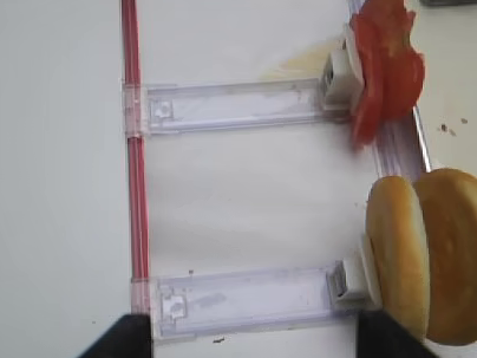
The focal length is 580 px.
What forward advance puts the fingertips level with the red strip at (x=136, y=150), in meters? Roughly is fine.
Still 0.27 m.

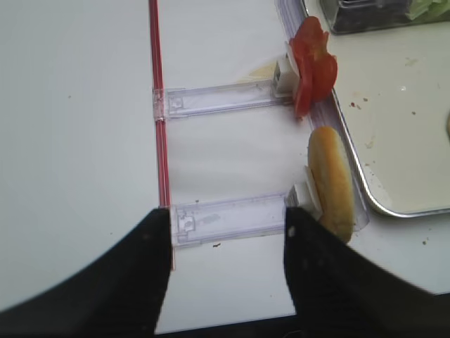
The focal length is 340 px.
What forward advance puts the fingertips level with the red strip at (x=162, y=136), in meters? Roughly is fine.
Still 0.24 m.

